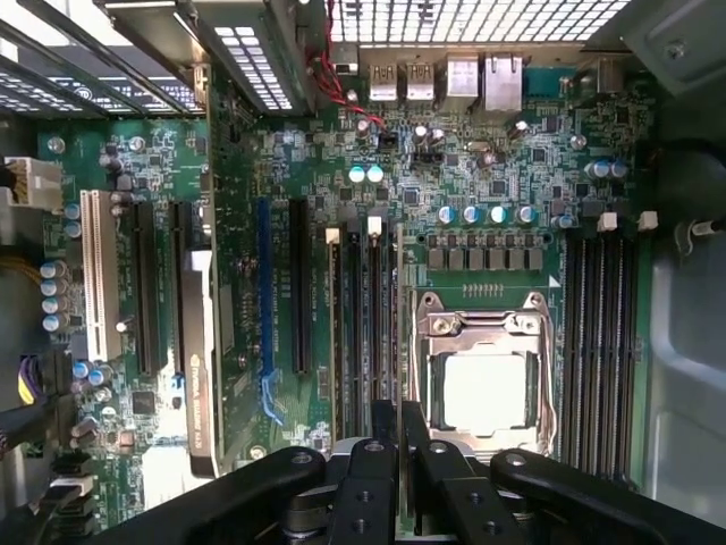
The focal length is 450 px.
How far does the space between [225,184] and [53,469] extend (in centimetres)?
18.8

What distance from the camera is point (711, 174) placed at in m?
0.192

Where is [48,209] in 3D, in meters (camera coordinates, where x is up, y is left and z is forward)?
(0.035, 0.160, 0.224)

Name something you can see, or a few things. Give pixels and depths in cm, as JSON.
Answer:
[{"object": "silver processor socket", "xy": [484, 380], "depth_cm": 23.3}]

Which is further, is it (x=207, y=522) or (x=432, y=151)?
(x=432, y=151)

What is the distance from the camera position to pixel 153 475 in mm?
235

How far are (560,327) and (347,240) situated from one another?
4.86 inches

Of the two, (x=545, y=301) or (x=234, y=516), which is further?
(x=545, y=301)

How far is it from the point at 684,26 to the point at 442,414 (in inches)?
7.54

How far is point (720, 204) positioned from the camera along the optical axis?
19.2 centimetres

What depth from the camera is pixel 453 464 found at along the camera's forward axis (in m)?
0.101

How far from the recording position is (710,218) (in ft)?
0.652

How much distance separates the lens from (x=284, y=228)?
0.234 meters

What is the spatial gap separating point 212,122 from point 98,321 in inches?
4.95

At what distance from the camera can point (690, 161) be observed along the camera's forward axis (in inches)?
8.02

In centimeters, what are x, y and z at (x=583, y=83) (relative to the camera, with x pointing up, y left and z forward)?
(9.6, -11.0, 22.0)

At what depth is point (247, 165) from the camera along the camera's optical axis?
202mm

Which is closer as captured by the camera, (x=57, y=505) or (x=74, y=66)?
(x=74, y=66)
